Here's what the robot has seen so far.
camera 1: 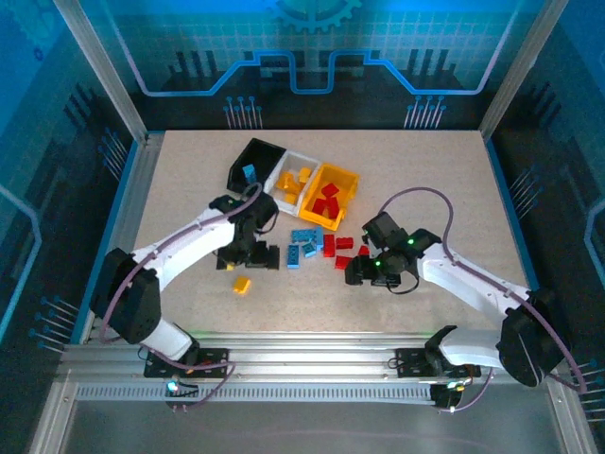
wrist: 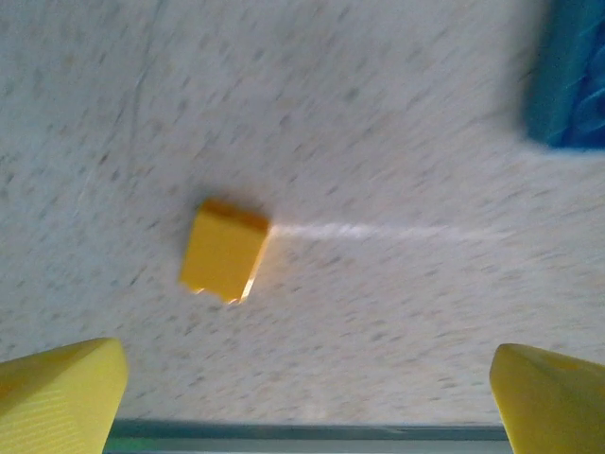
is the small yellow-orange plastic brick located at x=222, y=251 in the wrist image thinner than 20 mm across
no
